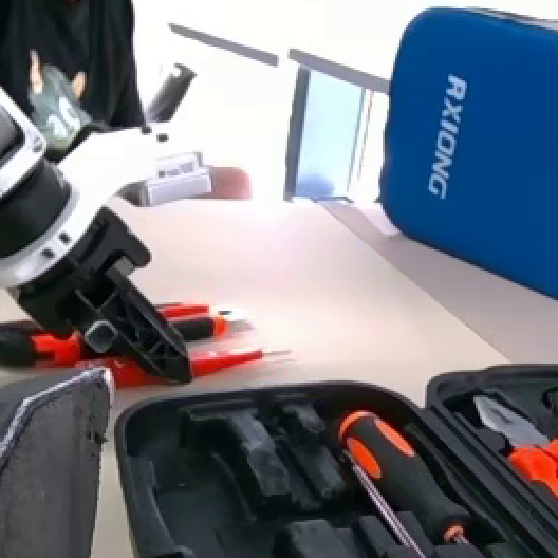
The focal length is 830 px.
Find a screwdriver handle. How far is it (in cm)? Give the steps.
Pixel: (375, 444)
Edge pixels: (382, 495), (423, 460)
Size in pixels = sqrt((423 - 382)^2 + (495 - 460)^2) = 54 px
Physical size: about 2.3 cm
Depth = focal length * physical size / size in pixels = 830 * 2.3 / 54 = 35.4 cm
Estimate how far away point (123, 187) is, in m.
0.386
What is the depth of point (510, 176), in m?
0.639
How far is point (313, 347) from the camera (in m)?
0.501
